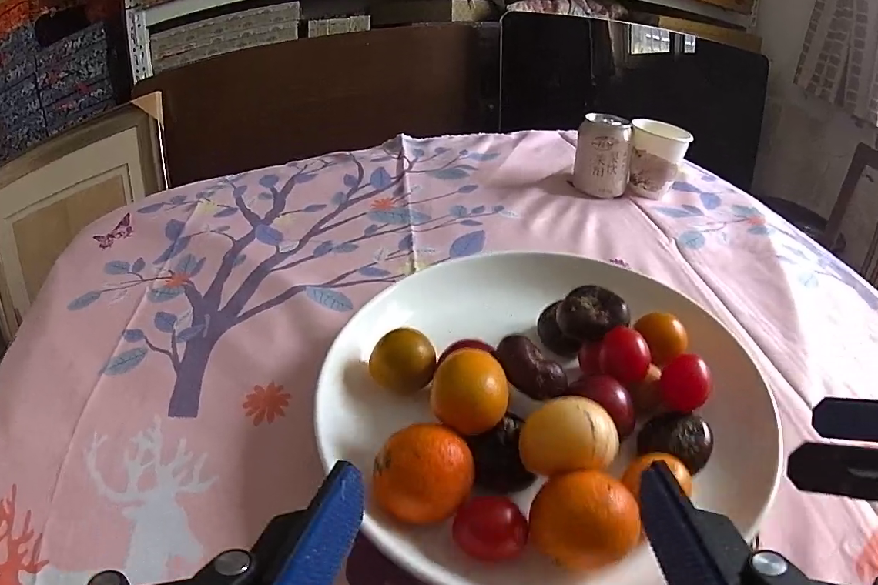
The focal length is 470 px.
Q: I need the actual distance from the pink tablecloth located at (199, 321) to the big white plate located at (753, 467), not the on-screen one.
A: About 39.5 cm apart.
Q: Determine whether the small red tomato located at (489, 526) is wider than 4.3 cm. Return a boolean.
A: False
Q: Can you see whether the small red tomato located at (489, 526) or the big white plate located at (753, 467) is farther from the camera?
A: Farther: the big white plate
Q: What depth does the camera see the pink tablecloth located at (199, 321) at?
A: Roughly 31.9 cm from the viewpoint.
